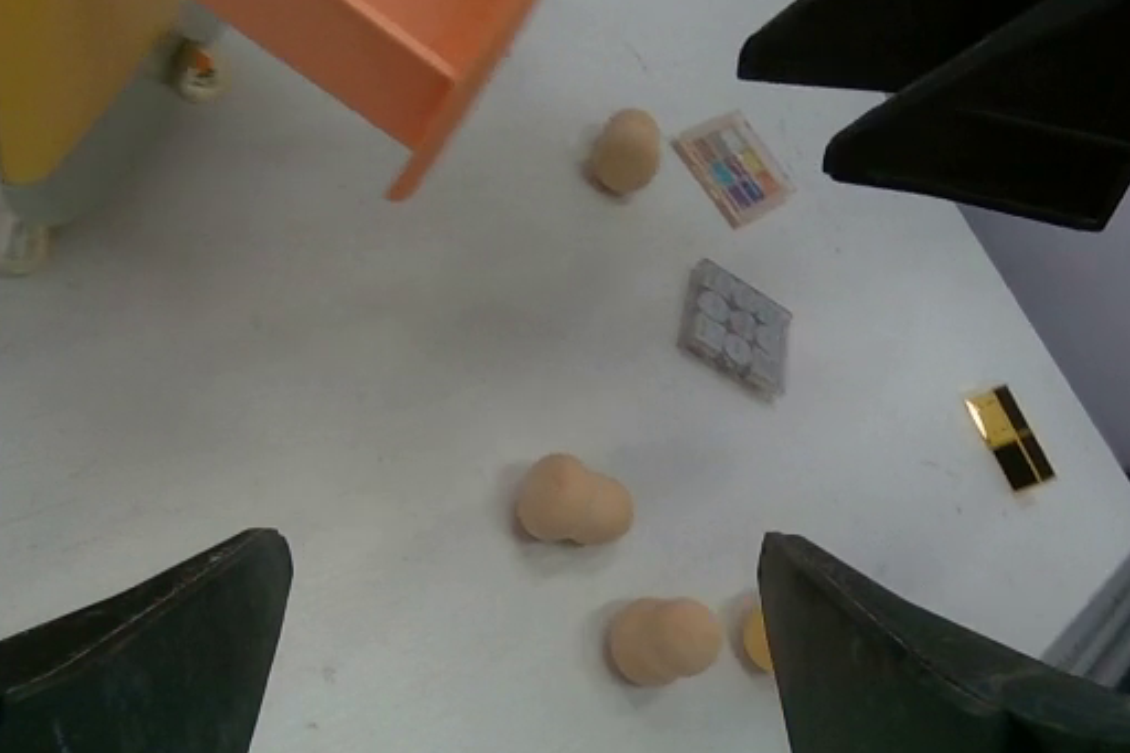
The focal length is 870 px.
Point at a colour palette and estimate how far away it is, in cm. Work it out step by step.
Location: (727, 157)
Endpoints: (702, 124), (765, 211)
Span in the image = sqrt((765 - 702)**2 + (211 - 124)**2) = 107 px
Real span ~ 7.3 cm
Distance from the camera = focal length * real span / span in the image = 870 * 7.3 / 107 = 59.4 cm
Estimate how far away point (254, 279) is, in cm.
37.7
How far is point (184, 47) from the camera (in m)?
0.32
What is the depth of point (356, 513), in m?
0.36
